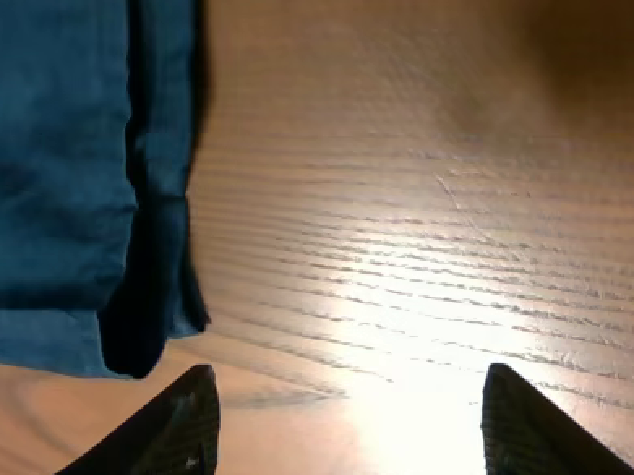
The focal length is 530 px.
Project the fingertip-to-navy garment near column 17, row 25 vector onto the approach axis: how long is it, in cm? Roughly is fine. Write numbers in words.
fourteen centimetres
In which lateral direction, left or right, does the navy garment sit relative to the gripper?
left
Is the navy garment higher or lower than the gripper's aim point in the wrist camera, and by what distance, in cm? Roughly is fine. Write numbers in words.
up five centimetres
